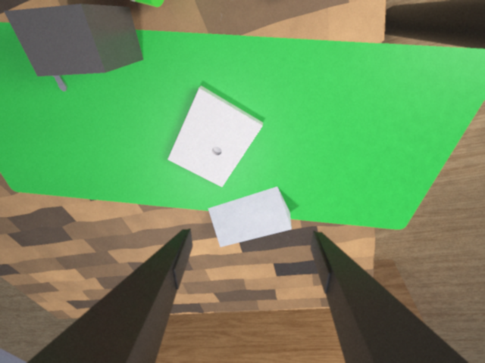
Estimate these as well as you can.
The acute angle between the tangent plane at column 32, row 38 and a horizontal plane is 0°.
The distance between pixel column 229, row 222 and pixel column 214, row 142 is 113 mm.
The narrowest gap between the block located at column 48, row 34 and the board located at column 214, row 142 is 56 mm.
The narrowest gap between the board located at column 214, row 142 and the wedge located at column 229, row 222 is 30 mm.
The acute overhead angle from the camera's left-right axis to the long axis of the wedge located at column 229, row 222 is 26°.
